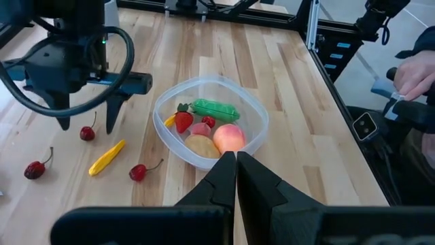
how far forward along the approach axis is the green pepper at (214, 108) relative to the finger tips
28.0 cm
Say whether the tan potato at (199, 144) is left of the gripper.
yes
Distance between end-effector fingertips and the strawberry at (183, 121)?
26.5 cm
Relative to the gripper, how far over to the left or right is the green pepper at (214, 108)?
left by 2.0 cm
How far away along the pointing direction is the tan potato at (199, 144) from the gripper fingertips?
20.3 cm
